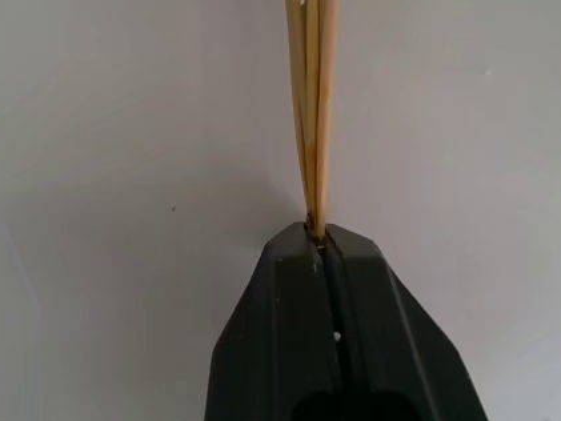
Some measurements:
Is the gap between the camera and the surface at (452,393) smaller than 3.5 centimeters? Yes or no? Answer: No.
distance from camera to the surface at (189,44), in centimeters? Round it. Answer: It's about 11 centimeters away.
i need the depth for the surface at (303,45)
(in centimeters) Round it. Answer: I'd estimate 10 centimeters.
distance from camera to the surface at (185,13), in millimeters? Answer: Its depth is about 106 millimeters.
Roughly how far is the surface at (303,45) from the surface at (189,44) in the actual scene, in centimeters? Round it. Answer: 2 centimeters
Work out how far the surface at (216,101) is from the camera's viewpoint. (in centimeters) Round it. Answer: The camera is 11 centimeters from the surface at (216,101).
